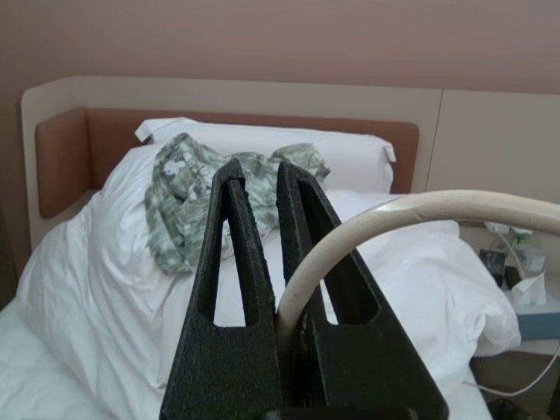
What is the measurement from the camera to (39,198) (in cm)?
134.1

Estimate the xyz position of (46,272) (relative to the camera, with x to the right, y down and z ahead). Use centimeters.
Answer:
(-55.7, 15.0, 109.7)

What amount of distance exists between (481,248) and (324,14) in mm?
938

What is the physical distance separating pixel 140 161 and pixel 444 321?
73.5 cm

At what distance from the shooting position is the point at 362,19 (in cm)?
149.5

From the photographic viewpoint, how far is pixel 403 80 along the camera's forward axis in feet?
5.103

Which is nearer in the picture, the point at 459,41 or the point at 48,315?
the point at 48,315

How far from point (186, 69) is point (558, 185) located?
127.0 cm

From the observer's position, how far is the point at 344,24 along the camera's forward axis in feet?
4.928

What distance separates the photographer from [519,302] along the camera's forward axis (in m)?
1.422

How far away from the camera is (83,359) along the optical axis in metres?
0.964

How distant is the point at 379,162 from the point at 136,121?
0.775m

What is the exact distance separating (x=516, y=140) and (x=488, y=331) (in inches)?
30.22

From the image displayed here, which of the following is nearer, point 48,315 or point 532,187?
point 48,315

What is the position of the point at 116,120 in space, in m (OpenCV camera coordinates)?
(-0.537, -0.295, 1.523)

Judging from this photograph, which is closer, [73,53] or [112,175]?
[112,175]

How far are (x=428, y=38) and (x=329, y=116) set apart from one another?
376 millimetres

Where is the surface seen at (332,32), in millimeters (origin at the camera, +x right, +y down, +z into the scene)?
(163, -558, 1512)

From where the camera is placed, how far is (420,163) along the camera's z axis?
1.622 m

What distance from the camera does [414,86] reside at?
1.560m

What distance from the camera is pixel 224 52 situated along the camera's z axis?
5.057ft
